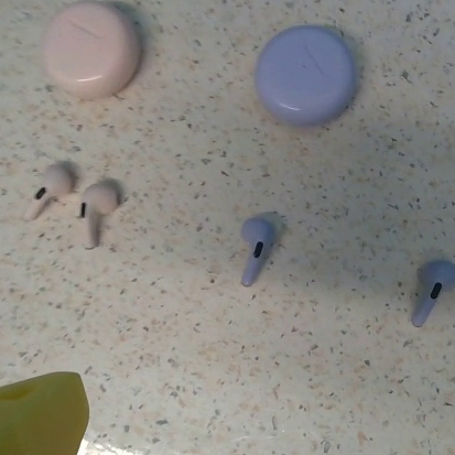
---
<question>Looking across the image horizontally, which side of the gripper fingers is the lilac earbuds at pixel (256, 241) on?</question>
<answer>Left.</answer>
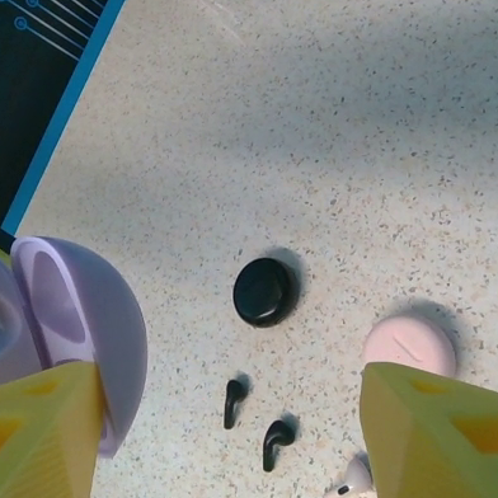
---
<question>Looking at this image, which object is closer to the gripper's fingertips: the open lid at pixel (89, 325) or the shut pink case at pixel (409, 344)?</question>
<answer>The open lid.</answer>
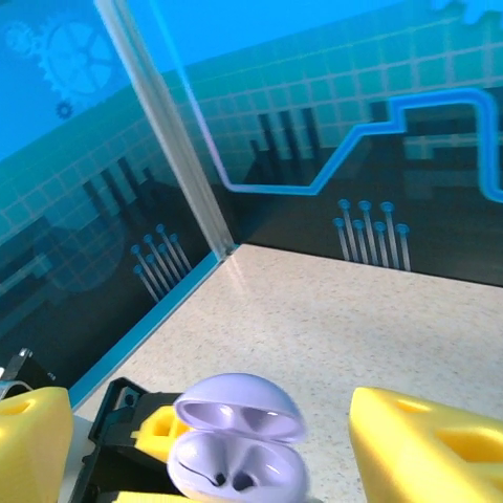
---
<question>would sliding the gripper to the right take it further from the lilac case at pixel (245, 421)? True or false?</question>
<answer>False.</answer>
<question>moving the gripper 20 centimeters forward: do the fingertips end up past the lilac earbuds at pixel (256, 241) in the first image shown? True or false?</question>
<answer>True.</answer>
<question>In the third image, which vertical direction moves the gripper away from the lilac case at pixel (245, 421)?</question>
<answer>Up.</answer>
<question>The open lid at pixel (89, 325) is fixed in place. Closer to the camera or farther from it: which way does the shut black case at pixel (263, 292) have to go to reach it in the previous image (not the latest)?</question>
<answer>Closer.</answer>
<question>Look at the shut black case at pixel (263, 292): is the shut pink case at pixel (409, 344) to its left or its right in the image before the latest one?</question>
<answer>Right.</answer>
